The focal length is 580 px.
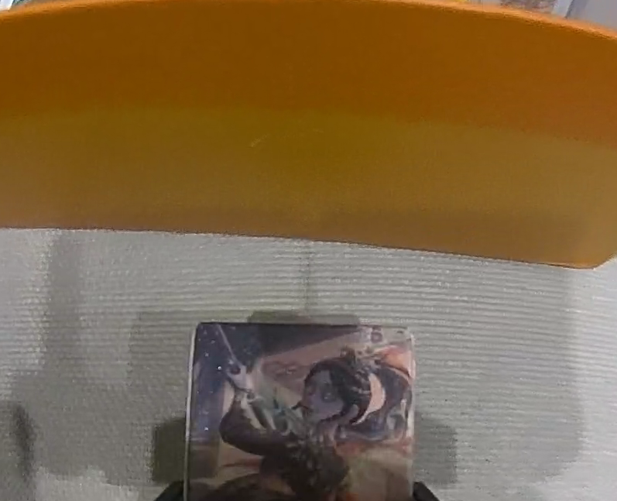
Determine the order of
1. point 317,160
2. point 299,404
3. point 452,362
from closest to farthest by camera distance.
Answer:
1. point 299,404
2. point 317,160
3. point 452,362

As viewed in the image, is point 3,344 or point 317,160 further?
point 3,344

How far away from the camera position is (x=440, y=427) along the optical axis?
0.182 meters

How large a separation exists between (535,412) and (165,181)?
14.4cm

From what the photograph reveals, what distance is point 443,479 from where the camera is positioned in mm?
175

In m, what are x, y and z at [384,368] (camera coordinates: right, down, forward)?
(0.017, 0.026, 0.124)

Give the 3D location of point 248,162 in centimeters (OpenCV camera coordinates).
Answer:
(-1.7, -2.5, 15.9)

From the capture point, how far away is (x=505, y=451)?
0.583ft

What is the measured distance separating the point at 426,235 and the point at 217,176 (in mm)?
72

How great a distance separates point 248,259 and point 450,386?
0.084 m

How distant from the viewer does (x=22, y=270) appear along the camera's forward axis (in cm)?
21.3

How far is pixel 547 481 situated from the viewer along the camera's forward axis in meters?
0.173

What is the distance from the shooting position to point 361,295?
0.202 m

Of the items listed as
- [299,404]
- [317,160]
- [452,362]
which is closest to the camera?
[299,404]

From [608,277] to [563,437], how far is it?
6.6cm

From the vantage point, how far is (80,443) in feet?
0.606

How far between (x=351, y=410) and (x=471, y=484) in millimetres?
82

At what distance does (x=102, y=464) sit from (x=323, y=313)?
9.4cm

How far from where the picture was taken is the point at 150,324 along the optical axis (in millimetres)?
200

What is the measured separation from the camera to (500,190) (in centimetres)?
15.6

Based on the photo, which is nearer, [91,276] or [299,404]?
[299,404]

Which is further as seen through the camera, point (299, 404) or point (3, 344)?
point (3, 344)

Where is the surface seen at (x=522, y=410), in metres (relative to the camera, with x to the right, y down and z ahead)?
(0.074, 0.053, 0.183)
